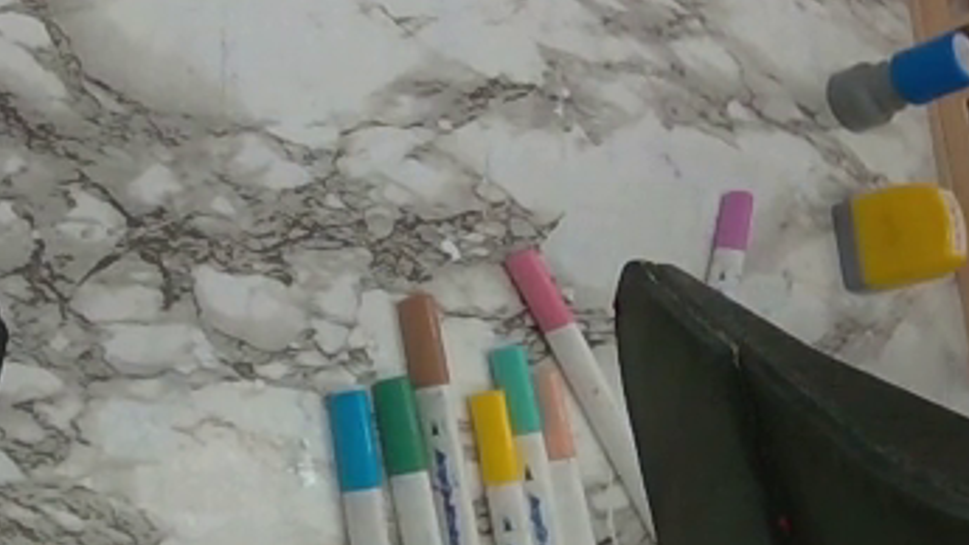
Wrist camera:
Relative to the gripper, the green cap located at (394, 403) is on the right.
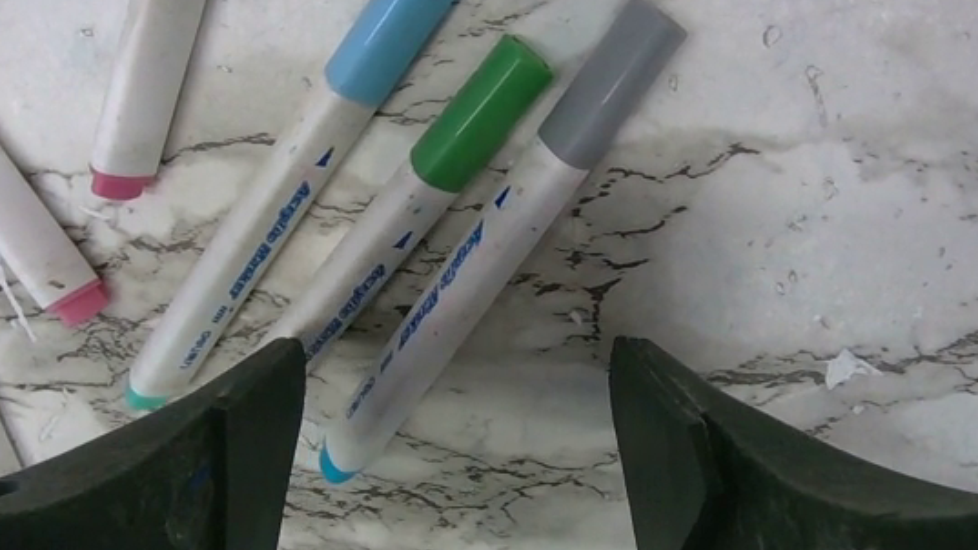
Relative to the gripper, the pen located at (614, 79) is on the right.
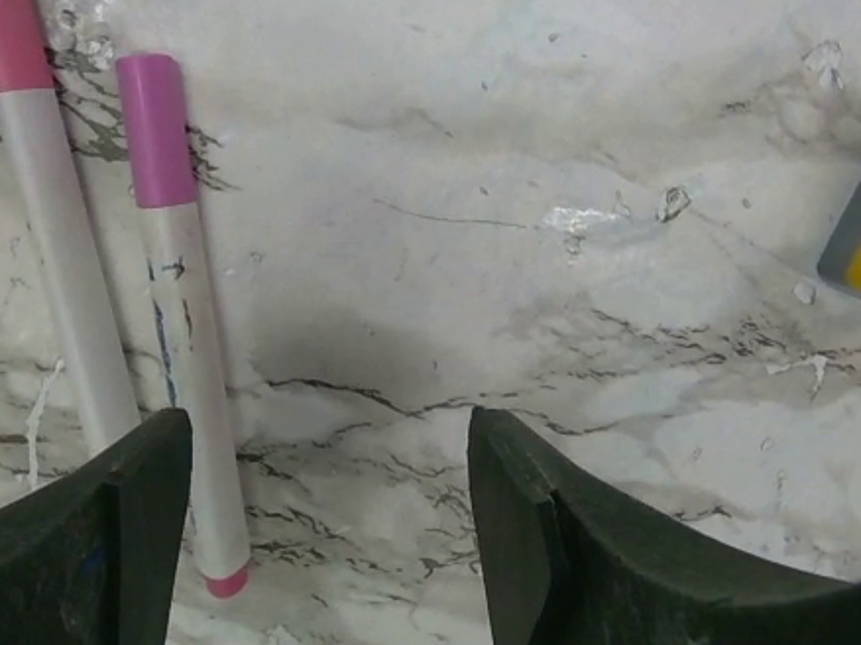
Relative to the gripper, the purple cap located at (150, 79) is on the left.
